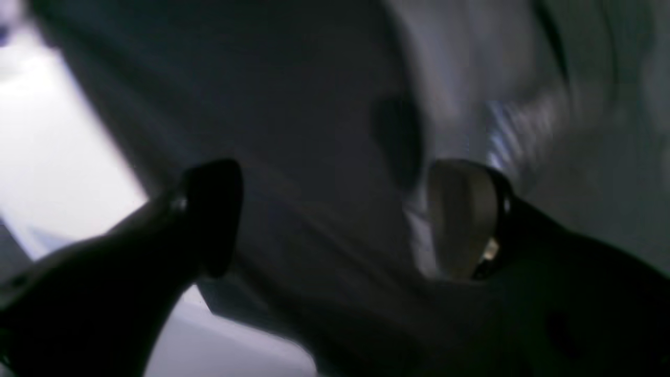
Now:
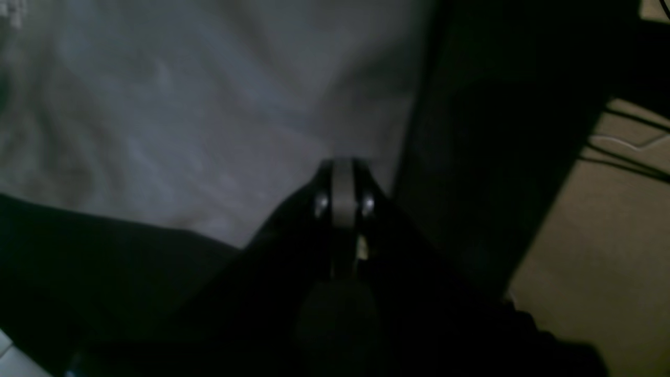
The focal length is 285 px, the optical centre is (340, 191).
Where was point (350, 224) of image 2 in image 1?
moved
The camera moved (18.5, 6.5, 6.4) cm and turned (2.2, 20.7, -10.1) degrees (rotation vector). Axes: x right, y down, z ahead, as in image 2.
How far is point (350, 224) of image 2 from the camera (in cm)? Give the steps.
Match in image 1: it moved, so can't triangulate
Estimated depth: about 8.9 cm
